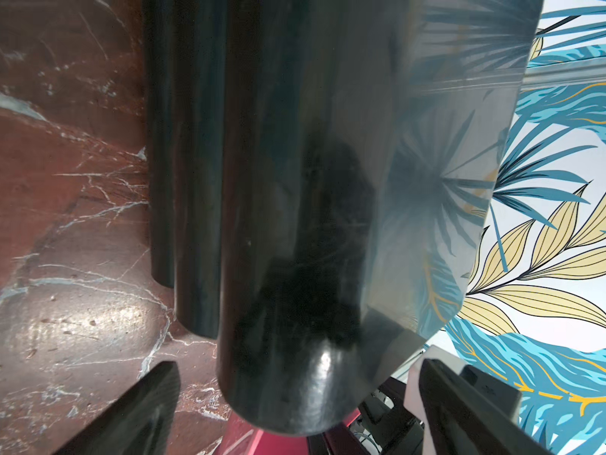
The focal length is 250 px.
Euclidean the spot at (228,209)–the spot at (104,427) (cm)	6
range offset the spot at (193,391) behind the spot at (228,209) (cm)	18
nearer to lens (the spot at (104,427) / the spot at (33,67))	spot at (104,427)
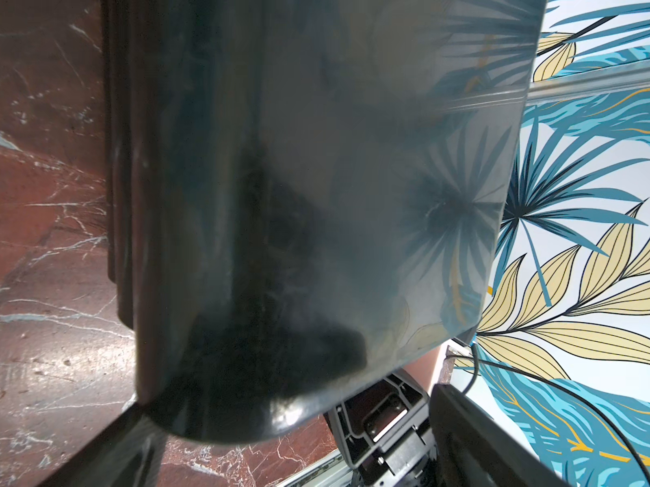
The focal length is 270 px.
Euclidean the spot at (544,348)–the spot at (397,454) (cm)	65
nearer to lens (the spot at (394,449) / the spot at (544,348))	spot at (394,449)
